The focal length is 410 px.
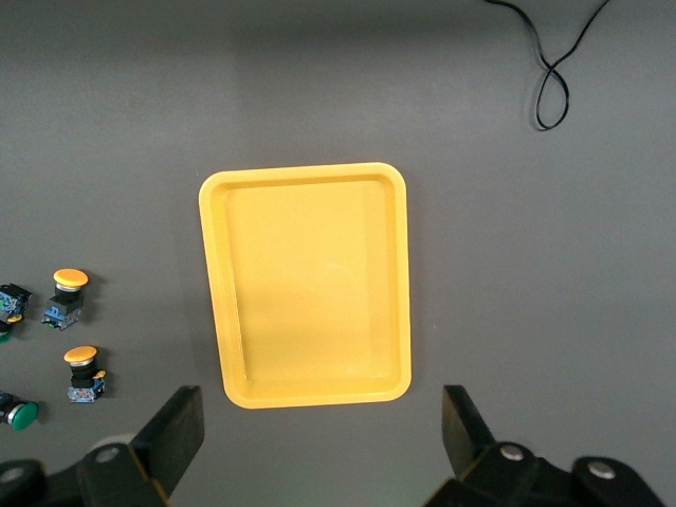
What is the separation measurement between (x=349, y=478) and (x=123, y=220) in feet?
1.700

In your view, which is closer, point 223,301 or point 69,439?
point 223,301

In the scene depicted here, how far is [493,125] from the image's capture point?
0.533m

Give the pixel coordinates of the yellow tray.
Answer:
(308,286)

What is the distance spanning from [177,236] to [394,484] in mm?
507

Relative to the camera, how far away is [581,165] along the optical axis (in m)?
0.542

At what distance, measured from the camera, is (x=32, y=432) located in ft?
2.082

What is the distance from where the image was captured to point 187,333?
59.8 centimetres

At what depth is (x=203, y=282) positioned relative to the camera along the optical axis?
58.1 cm

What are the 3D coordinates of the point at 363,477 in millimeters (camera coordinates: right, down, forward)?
(40, 357, 645)

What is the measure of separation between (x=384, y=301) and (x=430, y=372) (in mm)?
132

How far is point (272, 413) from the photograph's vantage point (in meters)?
0.622

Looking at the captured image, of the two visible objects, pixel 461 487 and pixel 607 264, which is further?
pixel 607 264

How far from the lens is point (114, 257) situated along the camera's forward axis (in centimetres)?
57.6

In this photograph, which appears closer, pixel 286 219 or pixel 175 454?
pixel 175 454

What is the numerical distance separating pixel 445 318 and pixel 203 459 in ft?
1.436

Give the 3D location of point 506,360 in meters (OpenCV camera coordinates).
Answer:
(0.249, 0.158, 0.600)

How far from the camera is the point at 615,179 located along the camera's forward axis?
1.790 ft
